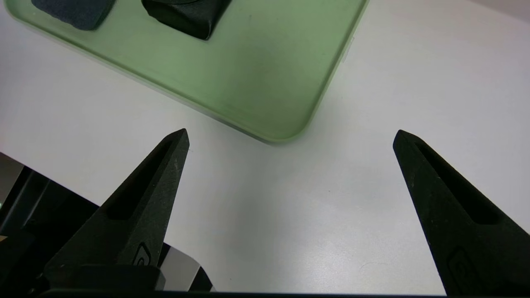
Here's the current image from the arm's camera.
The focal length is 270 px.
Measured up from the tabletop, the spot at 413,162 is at 6.9 inches.
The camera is 11.0 inches above the tabletop.
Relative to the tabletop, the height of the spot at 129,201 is 7.9 inches.
